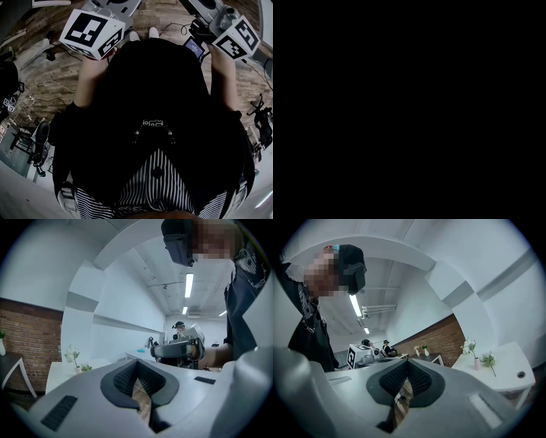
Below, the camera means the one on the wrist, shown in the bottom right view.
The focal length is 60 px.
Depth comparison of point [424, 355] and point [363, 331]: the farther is point [363, 331].
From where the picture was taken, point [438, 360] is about 1.33m away.
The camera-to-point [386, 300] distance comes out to 2.33m.
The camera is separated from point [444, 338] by 1.21m.
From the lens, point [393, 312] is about 2.78m away.
